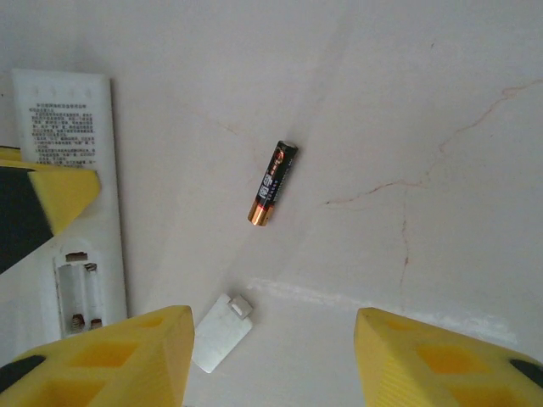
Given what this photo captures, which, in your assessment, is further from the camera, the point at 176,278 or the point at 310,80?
the point at 176,278

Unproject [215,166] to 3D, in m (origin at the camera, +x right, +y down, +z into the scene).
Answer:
(-0.029, -0.020, 0.180)

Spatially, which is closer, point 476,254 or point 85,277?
point 476,254

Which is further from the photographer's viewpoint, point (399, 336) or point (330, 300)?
point (330, 300)

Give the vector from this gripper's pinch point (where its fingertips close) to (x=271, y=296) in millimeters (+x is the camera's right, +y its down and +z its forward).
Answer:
(0, 16, 85)

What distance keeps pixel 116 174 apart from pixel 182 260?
7.2cm

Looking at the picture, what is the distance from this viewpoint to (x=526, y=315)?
0.130 metres

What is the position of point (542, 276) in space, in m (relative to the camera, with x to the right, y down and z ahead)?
(0.104, 0.028, 0.126)

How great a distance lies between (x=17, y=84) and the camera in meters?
0.189

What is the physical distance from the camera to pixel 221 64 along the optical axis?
0.168m

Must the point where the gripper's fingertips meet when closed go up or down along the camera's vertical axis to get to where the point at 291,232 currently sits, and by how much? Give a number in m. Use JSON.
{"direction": "up", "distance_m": 0.019}

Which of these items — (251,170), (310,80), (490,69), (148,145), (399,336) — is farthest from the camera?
(148,145)

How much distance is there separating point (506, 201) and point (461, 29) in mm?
67

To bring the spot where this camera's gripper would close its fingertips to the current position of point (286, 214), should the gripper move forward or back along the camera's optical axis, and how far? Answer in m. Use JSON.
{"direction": "forward", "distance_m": 0.073}

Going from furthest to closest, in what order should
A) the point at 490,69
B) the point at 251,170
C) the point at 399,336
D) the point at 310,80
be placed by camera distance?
1. the point at 251,170
2. the point at 310,80
3. the point at 490,69
4. the point at 399,336

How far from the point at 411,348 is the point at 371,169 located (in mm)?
91

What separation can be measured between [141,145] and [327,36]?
0.123 metres

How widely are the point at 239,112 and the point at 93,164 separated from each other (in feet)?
0.327

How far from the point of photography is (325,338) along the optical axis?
0.170 meters

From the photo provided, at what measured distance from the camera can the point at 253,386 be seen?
0.196 metres

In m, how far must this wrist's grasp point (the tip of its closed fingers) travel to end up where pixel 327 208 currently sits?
0.075

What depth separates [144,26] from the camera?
18.5 cm

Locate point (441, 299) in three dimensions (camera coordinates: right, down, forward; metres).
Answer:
(0.074, 0.042, 0.143)

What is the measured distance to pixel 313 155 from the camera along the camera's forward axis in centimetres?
15.6

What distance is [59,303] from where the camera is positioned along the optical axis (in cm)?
21.7

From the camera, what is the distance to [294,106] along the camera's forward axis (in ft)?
0.510

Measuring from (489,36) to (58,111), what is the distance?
8.57 inches
